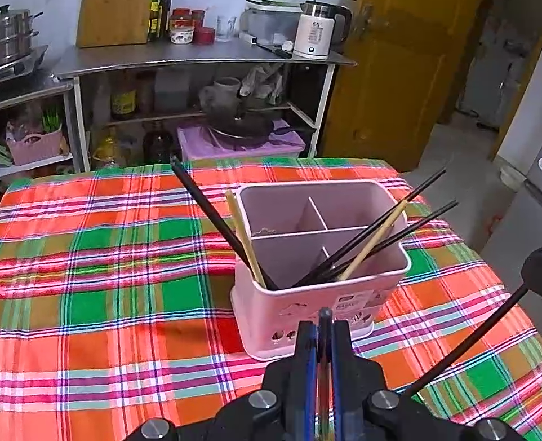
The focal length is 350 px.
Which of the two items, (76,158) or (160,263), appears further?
(76,158)

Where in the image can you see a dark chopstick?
[325, 371]

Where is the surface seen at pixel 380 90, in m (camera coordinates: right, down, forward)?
(0.543, -0.682, 1.644)

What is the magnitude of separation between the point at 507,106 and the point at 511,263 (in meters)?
3.196

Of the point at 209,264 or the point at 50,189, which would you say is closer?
the point at 209,264

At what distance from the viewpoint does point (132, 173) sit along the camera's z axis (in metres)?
0.557

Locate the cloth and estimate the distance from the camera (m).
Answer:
[105,297], 0.348 m

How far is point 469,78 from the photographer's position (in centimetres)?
301.0

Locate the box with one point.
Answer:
[319, 303]

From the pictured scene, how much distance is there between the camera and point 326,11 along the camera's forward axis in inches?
46.48

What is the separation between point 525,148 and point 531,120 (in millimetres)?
255

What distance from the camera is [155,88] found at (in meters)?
1.416

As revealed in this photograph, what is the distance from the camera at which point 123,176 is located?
546 mm

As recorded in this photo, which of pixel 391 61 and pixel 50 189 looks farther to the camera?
pixel 391 61

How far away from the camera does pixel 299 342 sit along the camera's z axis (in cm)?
10.3

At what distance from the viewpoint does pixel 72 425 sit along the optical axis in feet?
0.779

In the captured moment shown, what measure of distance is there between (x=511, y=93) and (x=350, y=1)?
9.532 feet

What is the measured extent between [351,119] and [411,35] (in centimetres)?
55.8

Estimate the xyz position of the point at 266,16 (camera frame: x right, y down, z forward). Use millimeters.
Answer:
(-52, -883, 1317)

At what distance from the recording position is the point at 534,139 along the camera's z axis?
87.10 inches
